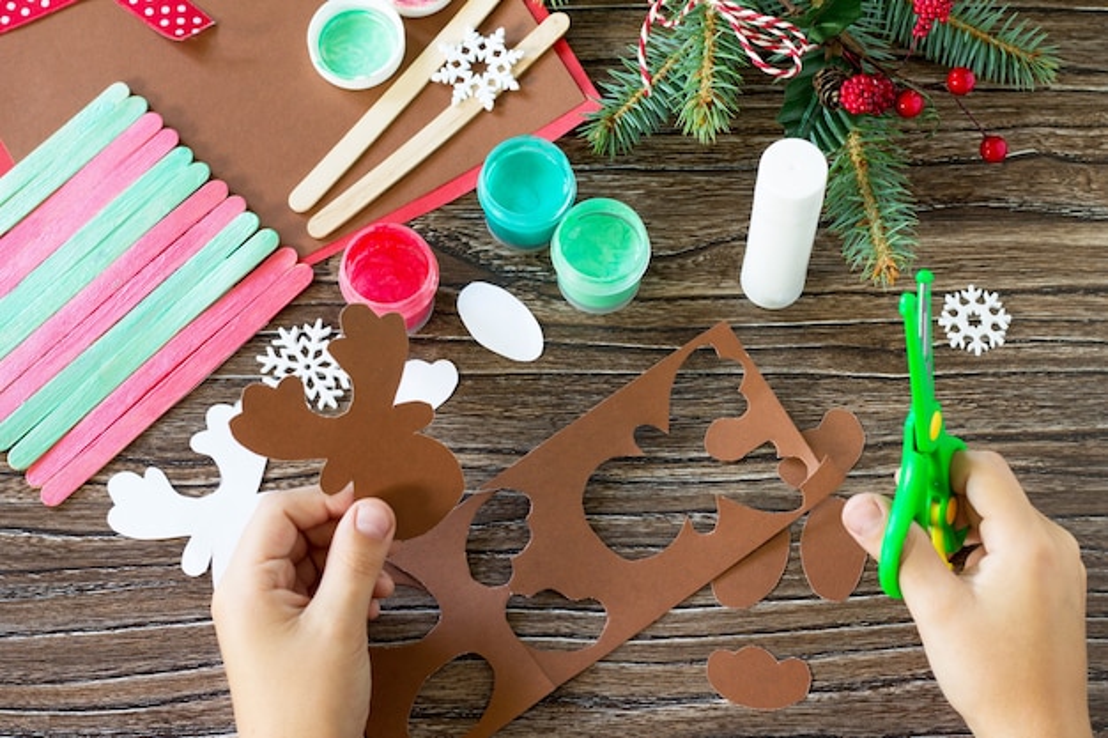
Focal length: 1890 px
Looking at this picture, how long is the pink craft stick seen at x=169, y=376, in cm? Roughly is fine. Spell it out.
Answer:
twelve centimetres
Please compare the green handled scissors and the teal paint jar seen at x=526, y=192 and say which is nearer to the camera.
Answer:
the green handled scissors
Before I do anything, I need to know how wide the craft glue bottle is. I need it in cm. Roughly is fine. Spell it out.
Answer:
two centimetres
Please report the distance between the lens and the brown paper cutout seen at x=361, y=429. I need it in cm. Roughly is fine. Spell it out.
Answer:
fifty-eight centimetres
